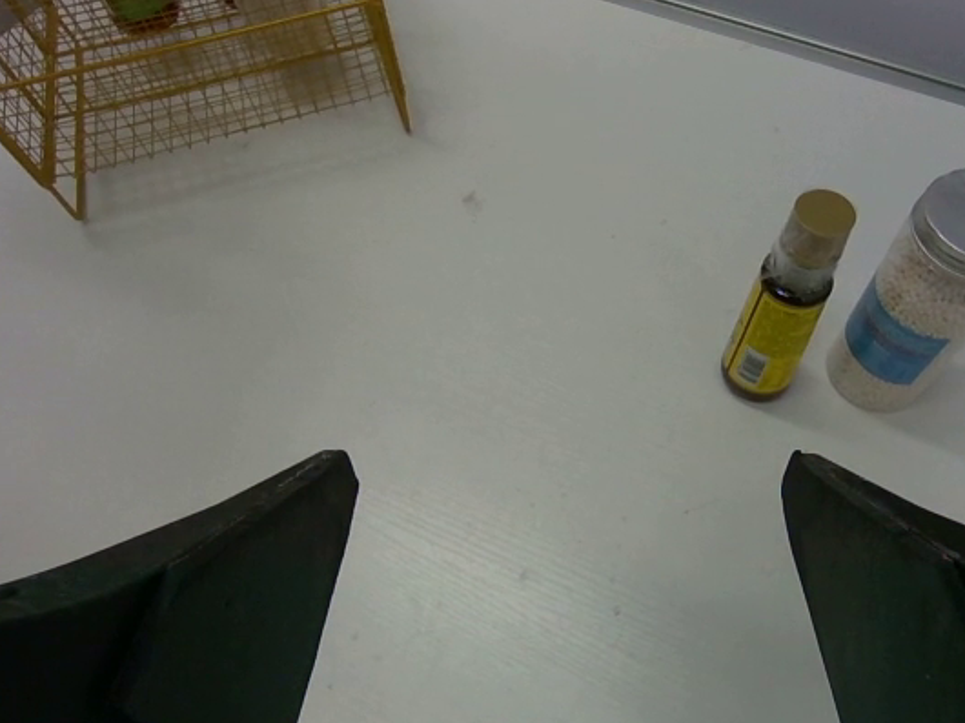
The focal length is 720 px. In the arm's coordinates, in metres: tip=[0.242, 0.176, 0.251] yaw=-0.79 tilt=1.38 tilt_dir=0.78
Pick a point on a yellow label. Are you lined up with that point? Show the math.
Yellow label: at (778, 339)
Going straight down, the gripper lands at: (578, 650)
Error right in the image ≈ 0.108 m
Error up in the image ≈ 0.144 m
Image right, in the arm's axes = (cos(yaw), sin(yaw)) = (cos(-0.79), sin(-0.79)) = (0.704, -0.710)
Image up, in the arm's axes = (-sin(yaw), cos(yaw)) = (0.710, 0.704)
Move = error right × image right + error up × image up = 0.108 × (0.704, -0.710) + 0.144 × (0.710, 0.704) = (0.178, 0.025) m
New position = tip + move = (0.242, 0.176) + (0.178, 0.025) = (0.420, 0.201) m
Length of the move = √(0.178² + 0.025²) = 0.180 m
Lined up (within 0.02 m)? 0.180 ≥ 0.02, so no
